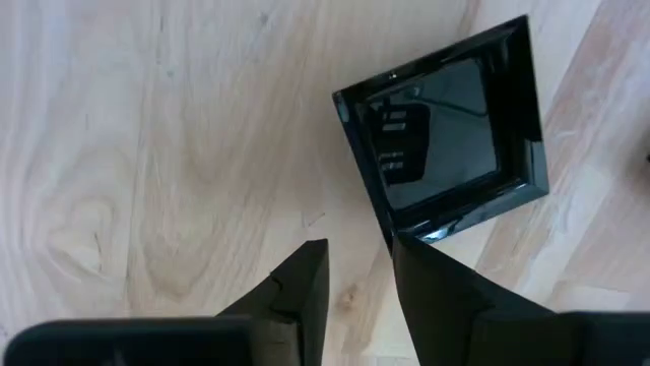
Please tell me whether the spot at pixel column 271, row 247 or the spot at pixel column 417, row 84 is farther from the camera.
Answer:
The spot at pixel column 271, row 247.
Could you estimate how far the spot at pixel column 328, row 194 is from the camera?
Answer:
0.127 m.
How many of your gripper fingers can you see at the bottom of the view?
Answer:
Two fingers
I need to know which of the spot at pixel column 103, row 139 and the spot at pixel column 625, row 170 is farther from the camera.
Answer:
The spot at pixel column 625, row 170.
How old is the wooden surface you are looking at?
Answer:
I can't tell its age.
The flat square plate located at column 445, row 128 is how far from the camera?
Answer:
0.110 m.
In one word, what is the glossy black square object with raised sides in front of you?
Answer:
Dish
